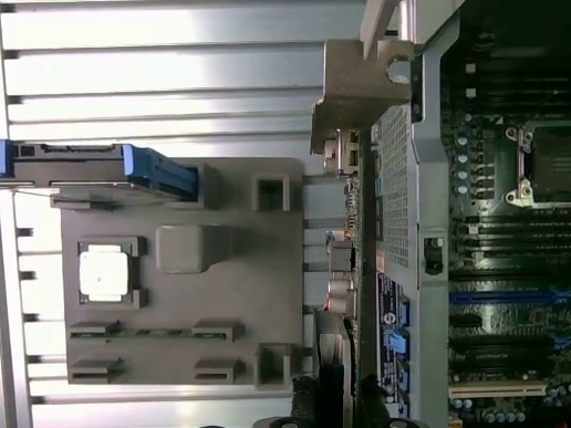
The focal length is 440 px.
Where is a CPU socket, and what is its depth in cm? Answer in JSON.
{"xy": [564, 157], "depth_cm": 37.6}
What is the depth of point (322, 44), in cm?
38.9
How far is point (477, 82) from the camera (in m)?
0.367
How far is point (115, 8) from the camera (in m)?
0.389
